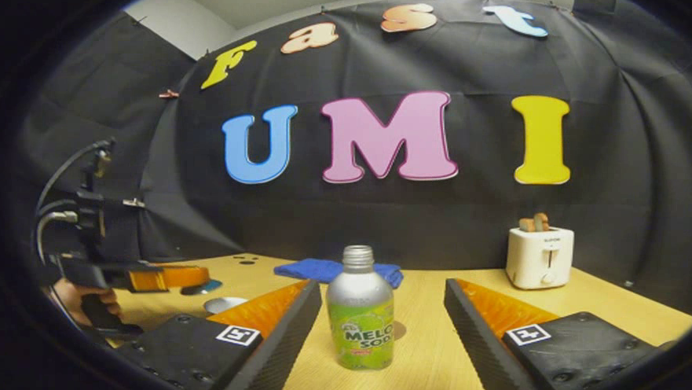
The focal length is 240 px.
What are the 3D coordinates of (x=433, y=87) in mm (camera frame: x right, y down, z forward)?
(227, -341, 559)

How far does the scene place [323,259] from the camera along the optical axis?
716mm

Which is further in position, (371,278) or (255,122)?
(255,122)

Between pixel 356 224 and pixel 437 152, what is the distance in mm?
314

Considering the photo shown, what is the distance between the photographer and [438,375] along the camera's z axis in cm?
17.9

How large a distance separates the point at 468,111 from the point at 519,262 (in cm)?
45.5

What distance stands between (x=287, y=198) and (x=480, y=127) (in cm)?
60.7

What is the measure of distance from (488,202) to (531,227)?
14.3cm

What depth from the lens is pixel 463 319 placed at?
0.091 meters

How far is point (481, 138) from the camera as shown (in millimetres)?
531

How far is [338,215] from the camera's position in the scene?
679mm

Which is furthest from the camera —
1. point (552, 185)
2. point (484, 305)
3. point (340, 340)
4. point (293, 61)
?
point (293, 61)

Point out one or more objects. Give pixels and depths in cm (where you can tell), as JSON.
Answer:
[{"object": "tabletop", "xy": [429, 366], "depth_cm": 20.2}, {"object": "water bottle", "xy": [360, 311]}, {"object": "pale teacup", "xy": [225, 304]}]

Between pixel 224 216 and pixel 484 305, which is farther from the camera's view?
pixel 224 216

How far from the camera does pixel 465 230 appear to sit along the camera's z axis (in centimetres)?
56.9

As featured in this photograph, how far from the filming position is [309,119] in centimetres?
68.0

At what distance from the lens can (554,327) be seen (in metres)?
0.048

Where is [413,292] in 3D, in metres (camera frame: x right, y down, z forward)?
(0.145, 0.249, 0.477)
